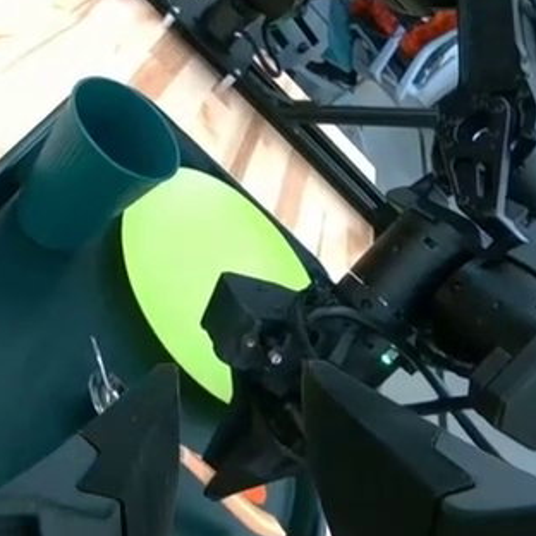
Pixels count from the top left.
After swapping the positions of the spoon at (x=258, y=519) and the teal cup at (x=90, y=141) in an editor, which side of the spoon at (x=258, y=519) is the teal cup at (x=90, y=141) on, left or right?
right
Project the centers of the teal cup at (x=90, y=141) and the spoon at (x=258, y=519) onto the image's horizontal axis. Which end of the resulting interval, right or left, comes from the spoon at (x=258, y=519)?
right
